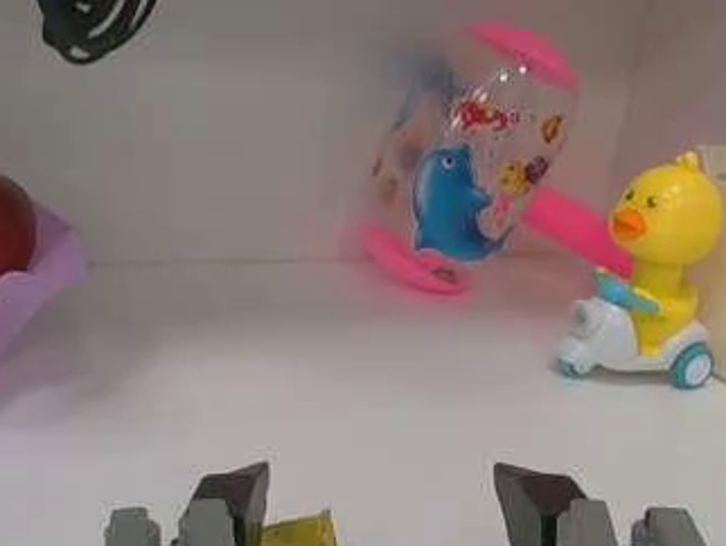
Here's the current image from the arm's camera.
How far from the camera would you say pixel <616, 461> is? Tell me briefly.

Pixel <616, 461> lies at roughly 401 mm from the camera.

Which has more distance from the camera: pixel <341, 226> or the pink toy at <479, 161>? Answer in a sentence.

For the pink toy at <479, 161> versus pixel <341, 226>, the deeper object is pixel <341, 226>.

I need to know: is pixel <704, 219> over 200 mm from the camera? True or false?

true

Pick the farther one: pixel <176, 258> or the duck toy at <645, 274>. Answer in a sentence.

Of pixel <176, 258> and the duck toy at <645, 274>, the more distant from the viewpoint is pixel <176, 258>.

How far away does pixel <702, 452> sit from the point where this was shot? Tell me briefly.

The camera is separated from pixel <702, 452> by 420 mm.

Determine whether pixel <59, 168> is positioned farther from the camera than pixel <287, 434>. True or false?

true

